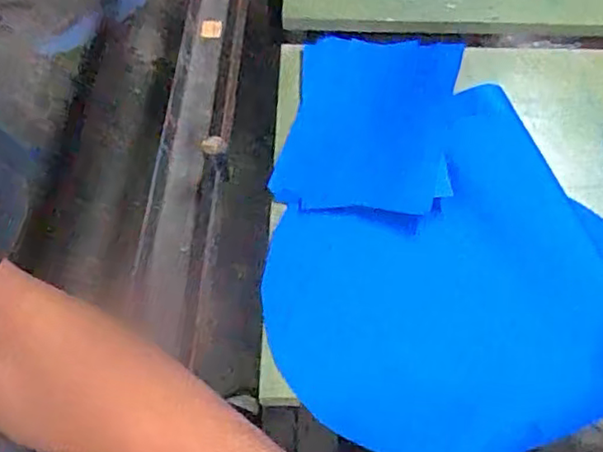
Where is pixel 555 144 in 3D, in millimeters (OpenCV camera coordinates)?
(297, -95, 691)

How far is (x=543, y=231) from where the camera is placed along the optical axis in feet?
1.918

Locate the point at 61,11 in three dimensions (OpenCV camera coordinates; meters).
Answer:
(-0.716, -0.646, 1.866)

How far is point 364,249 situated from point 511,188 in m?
0.165

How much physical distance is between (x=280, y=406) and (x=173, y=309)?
15.6 cm

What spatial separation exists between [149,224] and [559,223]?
40.2 cm

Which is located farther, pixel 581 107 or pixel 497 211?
pixel 581 107

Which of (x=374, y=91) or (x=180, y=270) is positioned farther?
(x=374, y=91)

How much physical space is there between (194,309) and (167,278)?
0.040 metres

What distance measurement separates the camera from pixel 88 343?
13.56 inches

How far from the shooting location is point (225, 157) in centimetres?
61.4

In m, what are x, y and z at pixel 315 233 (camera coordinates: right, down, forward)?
(0.015, 0.007, 0.640)

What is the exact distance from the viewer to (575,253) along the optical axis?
1.837 feet

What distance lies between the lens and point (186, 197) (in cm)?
62.7

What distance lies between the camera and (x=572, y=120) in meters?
0.707

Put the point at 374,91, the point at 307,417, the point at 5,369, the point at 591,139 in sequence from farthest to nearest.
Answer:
the point at 374,91
the point at 591,139
the point at 307,417
the point at 5,369

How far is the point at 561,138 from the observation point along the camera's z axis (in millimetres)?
694

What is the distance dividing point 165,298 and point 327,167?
0.280m

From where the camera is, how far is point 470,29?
818mm

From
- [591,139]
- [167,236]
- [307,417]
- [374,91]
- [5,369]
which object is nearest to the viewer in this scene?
[5,369]

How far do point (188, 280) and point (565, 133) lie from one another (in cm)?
45.8

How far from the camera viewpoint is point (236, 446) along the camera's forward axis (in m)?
0.373
